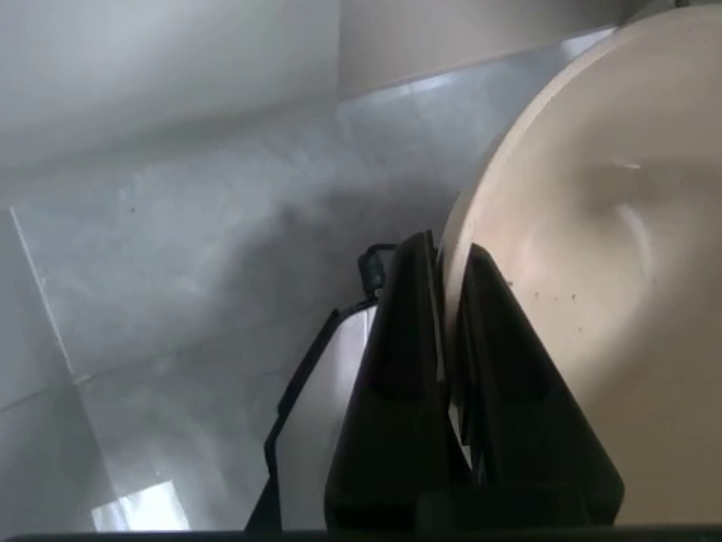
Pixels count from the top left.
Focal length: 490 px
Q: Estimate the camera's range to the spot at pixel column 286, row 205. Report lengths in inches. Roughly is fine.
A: About 27 inches
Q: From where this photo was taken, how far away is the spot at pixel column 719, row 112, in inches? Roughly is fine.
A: About 5 inches
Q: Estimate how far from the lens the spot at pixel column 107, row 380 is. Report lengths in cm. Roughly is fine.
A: About 69 centimetres
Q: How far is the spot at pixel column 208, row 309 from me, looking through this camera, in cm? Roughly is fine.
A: About 69 centimetres
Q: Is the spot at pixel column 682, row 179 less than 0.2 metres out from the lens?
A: Yes
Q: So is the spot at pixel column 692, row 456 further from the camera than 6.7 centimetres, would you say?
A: Yes
